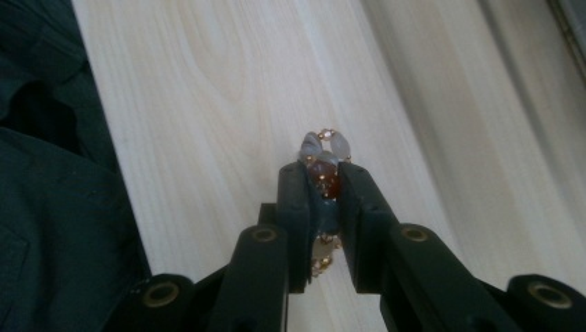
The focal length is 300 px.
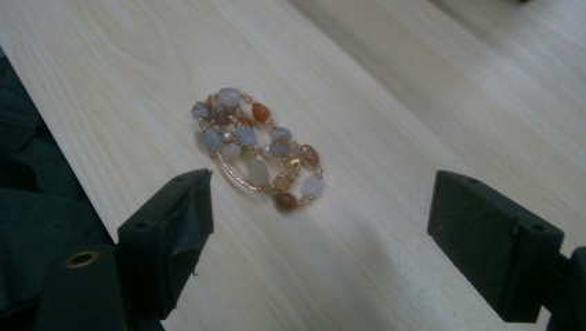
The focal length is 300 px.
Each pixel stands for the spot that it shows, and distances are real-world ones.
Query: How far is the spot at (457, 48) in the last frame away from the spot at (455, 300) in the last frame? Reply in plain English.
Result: The actual distance between the spot at (457, 48) in the last frame and the spot at (455, 300) in the last frame is close to 135 mm.
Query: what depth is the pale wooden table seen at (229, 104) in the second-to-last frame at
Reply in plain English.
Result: From the lens, the pale wooden table seen at (229, 104) in the second-to-last frame is about 154 mm away.
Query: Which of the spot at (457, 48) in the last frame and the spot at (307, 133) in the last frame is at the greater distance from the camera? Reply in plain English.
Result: Looking at the spot at (457, 48) in the last frame and the spot at (307, 133) in the last frame, the one further back is the spot at (457, 48) in the last frame.
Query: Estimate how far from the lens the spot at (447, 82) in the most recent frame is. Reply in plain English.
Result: The spot at (447, 82) in the most recent frame lies at roughly 162 mm from the camera.
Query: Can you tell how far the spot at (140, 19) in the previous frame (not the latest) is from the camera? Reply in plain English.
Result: The spot at (140, 19) in the previous frame (not the latest) appears at a camera distance of 155 mm.
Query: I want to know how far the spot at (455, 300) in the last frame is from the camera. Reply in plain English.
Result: The spot at (455, 300) in the last frame has a depth from the camera of 122 mm.
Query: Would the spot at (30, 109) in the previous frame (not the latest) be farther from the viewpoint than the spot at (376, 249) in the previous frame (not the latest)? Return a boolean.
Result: True
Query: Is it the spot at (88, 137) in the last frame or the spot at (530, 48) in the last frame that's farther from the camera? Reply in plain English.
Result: Ranking the spot at (88, 137) in the last frame and the spot at (530, 48) in the last frame by depth, the farther comes out as the spot at (530, 48) in the last frame.
